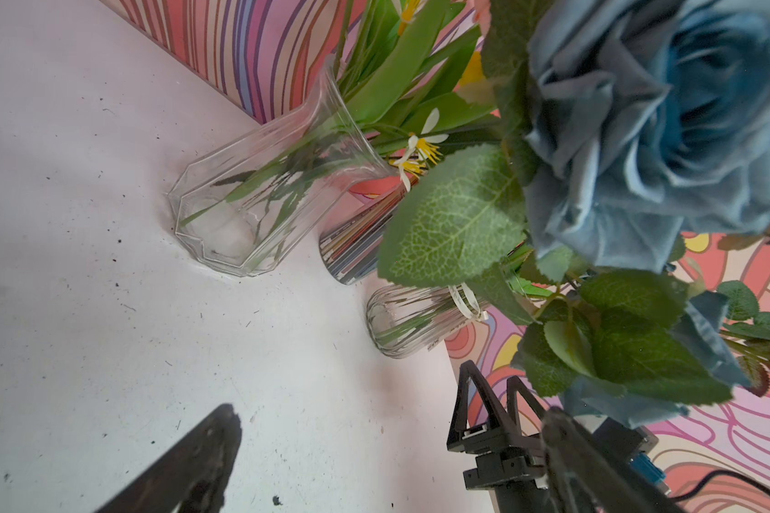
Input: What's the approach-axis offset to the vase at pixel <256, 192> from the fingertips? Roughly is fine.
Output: 7 in
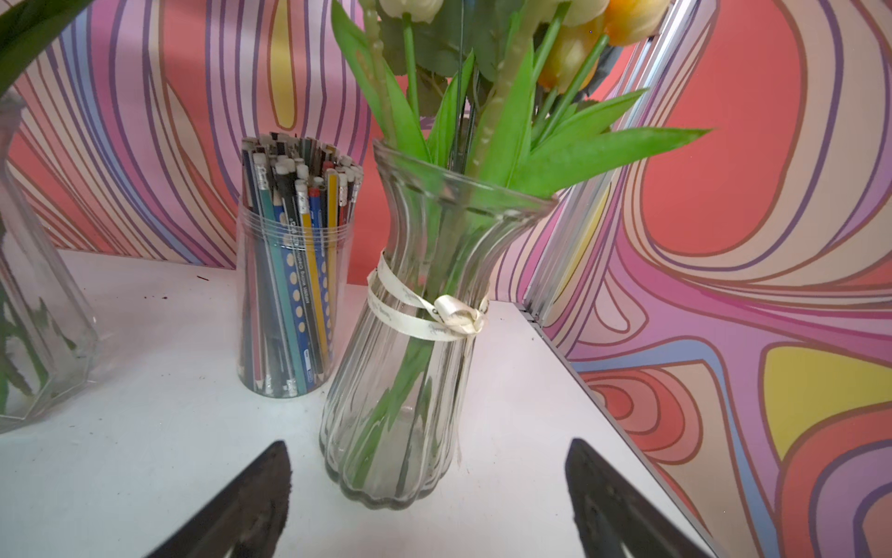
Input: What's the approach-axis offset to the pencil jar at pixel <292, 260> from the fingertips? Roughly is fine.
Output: 5 in
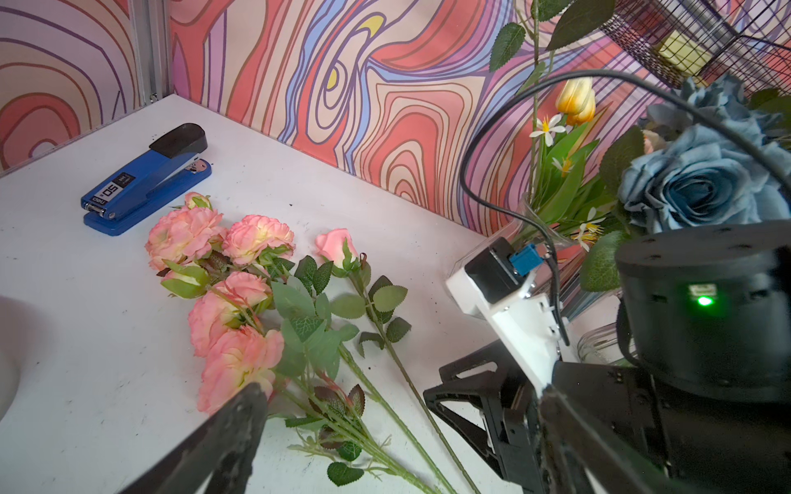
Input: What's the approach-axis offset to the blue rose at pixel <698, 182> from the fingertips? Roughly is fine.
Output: 5 in
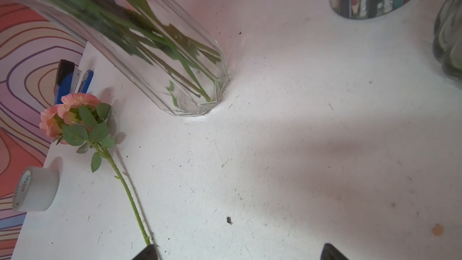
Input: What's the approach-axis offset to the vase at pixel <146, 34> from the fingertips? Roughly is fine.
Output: 6 in
